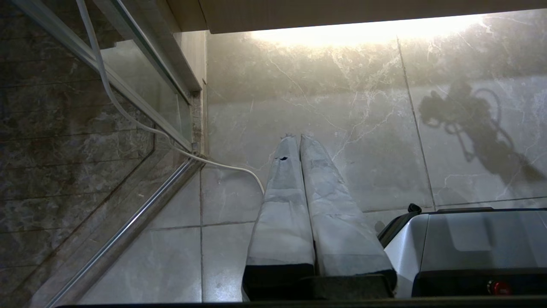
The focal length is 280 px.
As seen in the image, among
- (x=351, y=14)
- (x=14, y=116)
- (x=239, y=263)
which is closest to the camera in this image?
(x=351, y=14)

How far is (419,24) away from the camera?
0.819 meters

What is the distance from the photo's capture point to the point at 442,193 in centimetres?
71.0

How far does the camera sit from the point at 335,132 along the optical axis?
2.480ft

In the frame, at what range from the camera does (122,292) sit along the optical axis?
2.177ft

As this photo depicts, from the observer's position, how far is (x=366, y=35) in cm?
83.0

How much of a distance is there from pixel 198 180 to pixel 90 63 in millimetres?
449

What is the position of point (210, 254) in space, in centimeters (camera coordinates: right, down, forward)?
(-15.5, 23.3, 68.1)

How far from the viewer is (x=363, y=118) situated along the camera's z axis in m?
0.764

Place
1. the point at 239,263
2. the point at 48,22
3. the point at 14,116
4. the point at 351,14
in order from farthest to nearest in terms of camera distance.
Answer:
the point at 14,116
the point at 239,263
the point at 351,14
the point at 48,22

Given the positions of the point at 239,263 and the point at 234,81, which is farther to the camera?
the point at 234,81

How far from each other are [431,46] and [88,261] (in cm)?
108.5

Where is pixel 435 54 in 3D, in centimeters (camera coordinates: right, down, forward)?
(47.6, -31.0, 80.9)

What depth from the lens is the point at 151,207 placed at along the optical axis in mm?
679

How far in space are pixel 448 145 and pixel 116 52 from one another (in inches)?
30.93

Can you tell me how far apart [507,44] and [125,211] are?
1160 millimetres

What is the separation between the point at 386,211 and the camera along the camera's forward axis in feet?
2.302

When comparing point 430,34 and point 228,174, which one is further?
point 430,34

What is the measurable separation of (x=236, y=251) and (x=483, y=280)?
0.490 meters

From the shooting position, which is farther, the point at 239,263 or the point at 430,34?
the point at 430,34

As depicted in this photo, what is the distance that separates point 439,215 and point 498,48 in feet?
2.205

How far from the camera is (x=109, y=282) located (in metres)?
0.669

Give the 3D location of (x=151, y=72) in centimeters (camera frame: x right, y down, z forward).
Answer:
(-22.4, -16.0, 50.8)
